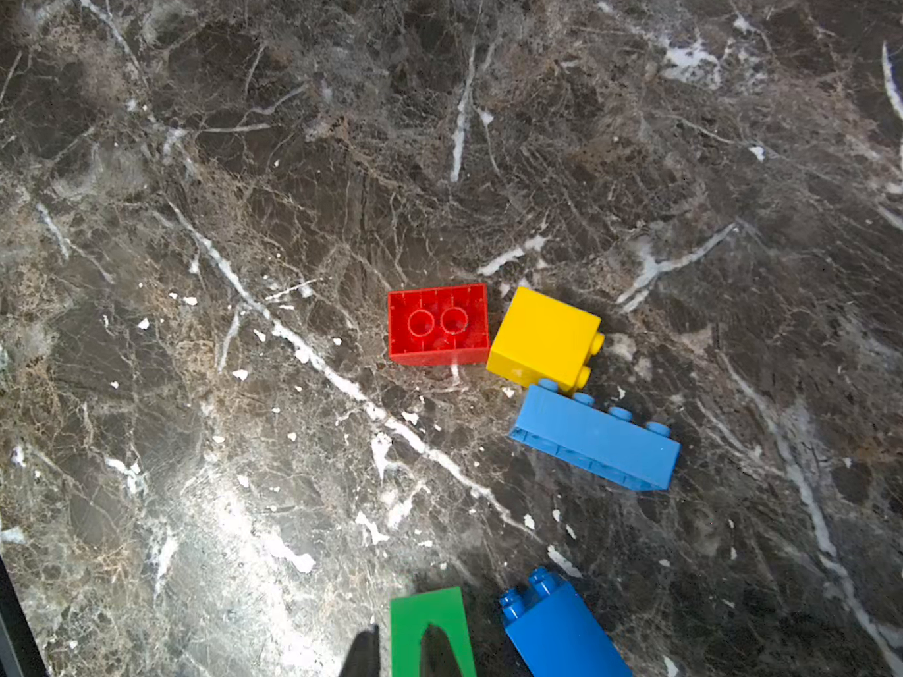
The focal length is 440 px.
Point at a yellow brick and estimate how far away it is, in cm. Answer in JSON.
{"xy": [545, 344], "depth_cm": 19.6}
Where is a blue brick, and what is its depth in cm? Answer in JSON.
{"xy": [624, 451], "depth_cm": 18.3}
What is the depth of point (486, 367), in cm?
22.2
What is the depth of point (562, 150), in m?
0.245
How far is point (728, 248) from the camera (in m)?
0.224
